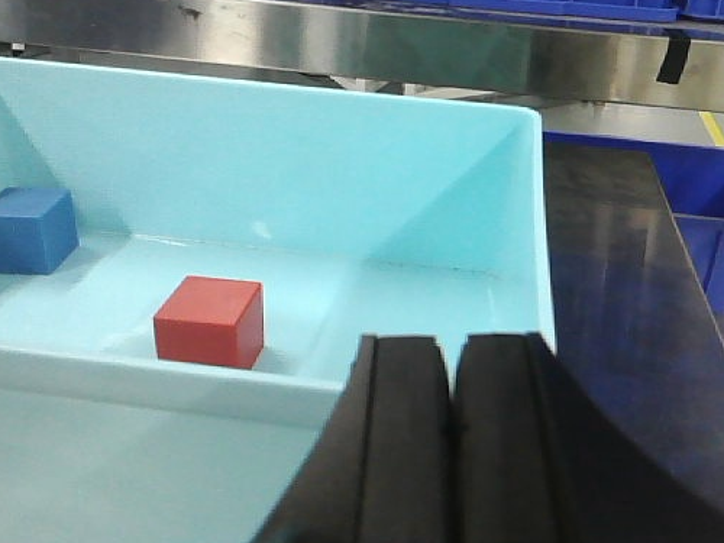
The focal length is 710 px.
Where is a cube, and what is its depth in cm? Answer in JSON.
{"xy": [207, 322], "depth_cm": 29.3}
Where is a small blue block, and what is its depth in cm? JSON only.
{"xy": [28, 230], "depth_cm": 36.9}
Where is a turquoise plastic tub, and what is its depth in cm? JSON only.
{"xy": [422, 175], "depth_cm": 39.4}
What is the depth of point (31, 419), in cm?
18.7
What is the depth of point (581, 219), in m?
0.498
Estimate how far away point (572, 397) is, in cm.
9.3
